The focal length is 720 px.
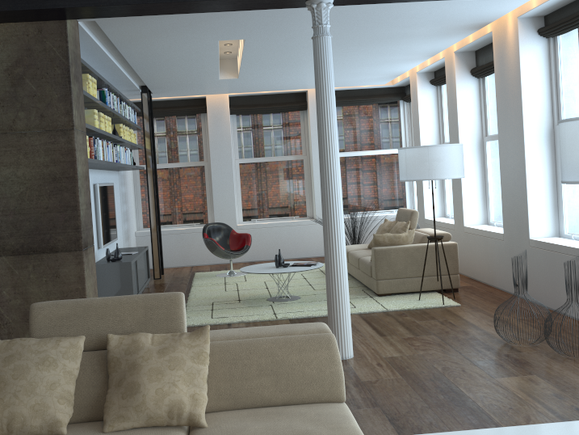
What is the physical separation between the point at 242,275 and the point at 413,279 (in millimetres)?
3315

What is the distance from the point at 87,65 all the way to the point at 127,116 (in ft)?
10.5

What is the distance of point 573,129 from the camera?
4.03m

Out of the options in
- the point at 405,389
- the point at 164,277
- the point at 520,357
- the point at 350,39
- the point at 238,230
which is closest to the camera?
the point at 405,389

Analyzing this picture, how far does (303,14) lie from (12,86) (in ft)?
8.83

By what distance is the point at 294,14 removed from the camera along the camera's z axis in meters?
6.60

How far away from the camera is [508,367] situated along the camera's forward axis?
17.6ft

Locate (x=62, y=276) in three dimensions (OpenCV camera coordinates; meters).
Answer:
(-1.88, 0.49, 5.89)

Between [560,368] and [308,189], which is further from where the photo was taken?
[308,189]

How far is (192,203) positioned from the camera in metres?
13.0

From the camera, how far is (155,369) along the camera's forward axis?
133 inches

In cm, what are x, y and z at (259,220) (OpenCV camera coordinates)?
(-55, 5, 1315)

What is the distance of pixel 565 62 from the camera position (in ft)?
24.1

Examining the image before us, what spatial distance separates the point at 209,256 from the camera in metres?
12.8

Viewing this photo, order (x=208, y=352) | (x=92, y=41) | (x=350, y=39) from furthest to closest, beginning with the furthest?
(x=350, y=39), (x=92, y=41), (x=208, y=352)

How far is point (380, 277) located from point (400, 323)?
1464 mm

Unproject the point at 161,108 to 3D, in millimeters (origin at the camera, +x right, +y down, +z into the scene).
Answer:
(-2307, -1952, 12741)

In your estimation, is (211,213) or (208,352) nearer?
(208,352)

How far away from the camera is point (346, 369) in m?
5.55

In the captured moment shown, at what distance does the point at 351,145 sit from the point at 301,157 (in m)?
0.96

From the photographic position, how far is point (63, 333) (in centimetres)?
359

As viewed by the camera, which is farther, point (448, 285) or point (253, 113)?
point (253, 113)

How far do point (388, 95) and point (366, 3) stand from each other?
7295 millimetres
